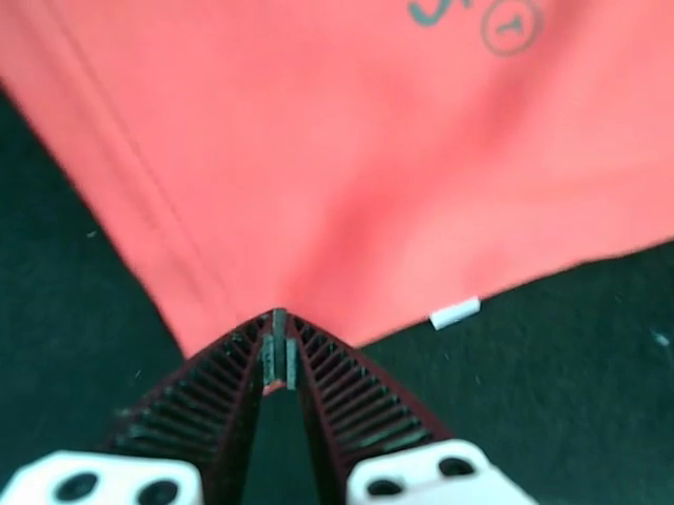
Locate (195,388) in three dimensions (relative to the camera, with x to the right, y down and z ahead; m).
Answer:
(-0.025, 0.027, 0.092)

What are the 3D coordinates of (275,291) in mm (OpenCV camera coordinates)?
(-14, 13, 131)

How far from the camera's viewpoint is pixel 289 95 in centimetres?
11.7

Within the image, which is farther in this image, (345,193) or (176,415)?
(345,193)

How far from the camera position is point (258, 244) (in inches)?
5.03

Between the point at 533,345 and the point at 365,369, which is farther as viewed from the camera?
the point at 533,345

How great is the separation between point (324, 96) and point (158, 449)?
85mm

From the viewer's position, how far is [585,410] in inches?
5.88

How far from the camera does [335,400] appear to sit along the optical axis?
0.305ft

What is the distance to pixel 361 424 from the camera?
86 mm

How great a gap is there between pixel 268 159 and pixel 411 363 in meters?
0.07

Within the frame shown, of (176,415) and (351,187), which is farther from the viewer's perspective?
(351,187)

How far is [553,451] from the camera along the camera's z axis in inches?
6.12

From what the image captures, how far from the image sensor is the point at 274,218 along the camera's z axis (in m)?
0.13

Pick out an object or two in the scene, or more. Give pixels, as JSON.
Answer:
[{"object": "small white label", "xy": [455, 311]}]

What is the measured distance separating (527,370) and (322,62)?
0.11 m

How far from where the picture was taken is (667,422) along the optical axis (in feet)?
0.49
